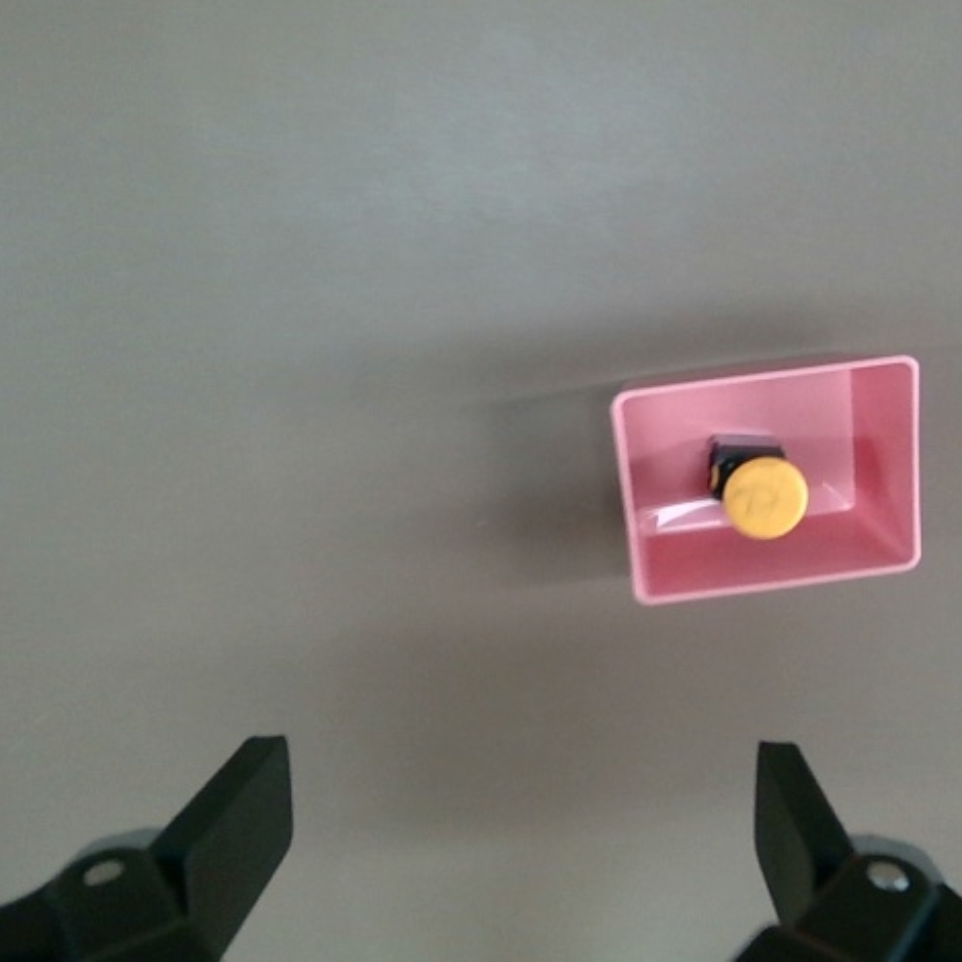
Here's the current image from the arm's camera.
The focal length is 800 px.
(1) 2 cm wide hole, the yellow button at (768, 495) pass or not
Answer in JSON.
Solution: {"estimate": false}
